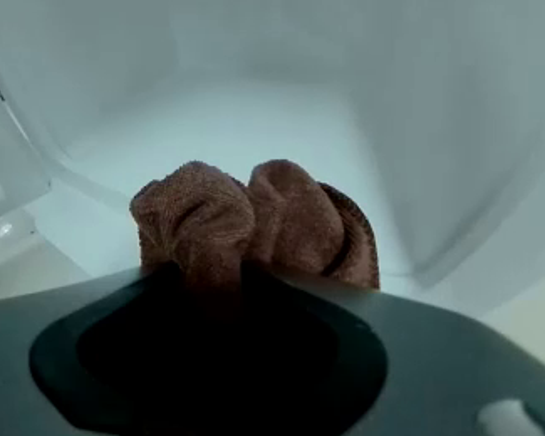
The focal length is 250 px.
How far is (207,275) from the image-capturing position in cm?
9.2

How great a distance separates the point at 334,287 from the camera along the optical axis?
85mm

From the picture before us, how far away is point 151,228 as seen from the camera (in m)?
0.097

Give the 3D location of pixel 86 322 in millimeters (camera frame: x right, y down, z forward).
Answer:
(-44, 30, 54)

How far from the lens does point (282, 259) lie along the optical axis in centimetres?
10.5

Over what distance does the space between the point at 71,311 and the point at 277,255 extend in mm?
73

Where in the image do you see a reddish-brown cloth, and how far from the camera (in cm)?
(257,217), 10.1 cm

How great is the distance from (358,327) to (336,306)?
1.0 centimetres

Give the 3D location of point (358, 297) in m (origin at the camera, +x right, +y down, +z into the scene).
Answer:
(0.026, 0.024, 0.080)

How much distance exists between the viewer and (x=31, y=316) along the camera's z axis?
0.161ft

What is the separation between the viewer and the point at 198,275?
92 mm

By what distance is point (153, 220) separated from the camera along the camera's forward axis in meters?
0.097

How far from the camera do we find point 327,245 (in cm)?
11.2
